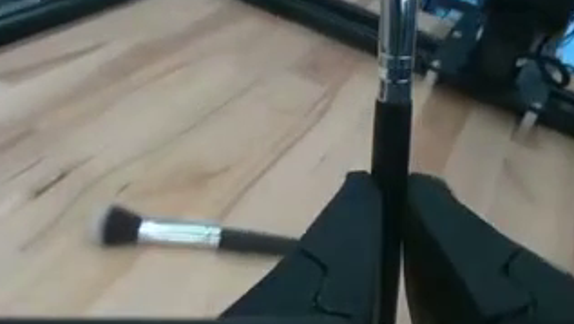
The camera sees pixel 460,114 at a depth of 0.575 meters.
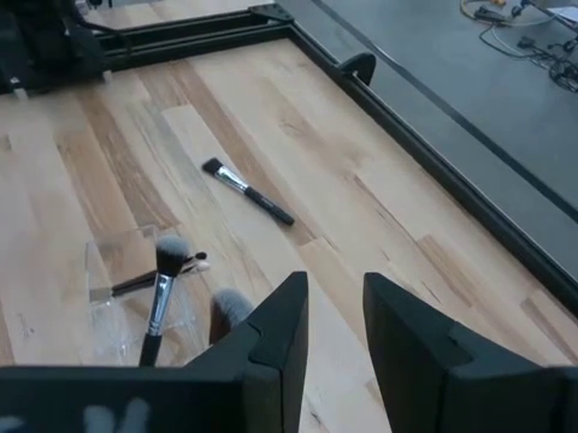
The camera sees pixel 212,84 at a depth of 0.557 meters.
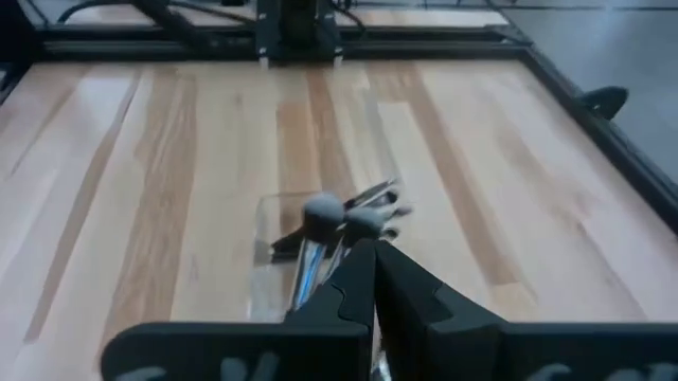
The camera sees pixel 484,169 at a depth of 0.387 meters.
